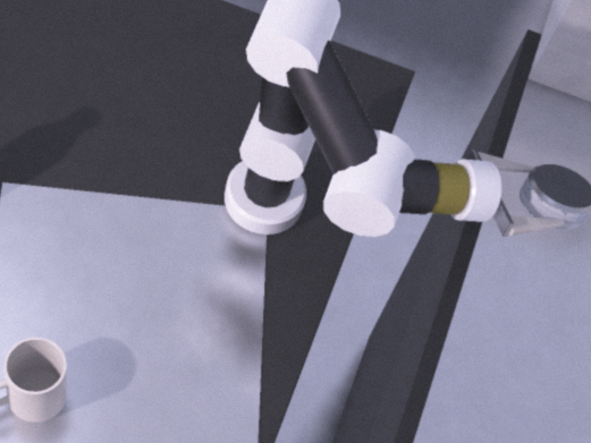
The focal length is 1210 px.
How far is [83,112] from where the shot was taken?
5.489ft

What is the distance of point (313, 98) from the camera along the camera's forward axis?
1.328 metres

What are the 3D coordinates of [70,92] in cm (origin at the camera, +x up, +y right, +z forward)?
(18.2, -31.5, 168.7)

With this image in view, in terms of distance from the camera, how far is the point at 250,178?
5.155 feet

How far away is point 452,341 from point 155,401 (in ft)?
3.896

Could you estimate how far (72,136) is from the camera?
5.414ft

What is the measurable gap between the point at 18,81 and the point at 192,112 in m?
0.247

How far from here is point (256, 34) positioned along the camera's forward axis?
1310 mm

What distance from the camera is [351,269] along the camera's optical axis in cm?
259.9

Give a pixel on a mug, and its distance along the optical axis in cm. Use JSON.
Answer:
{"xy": [33, 375], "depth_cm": 145.8}

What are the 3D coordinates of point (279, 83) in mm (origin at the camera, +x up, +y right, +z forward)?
(154, -18, 1356)

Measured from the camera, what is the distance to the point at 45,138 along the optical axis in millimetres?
1641

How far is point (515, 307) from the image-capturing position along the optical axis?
8.591 feet
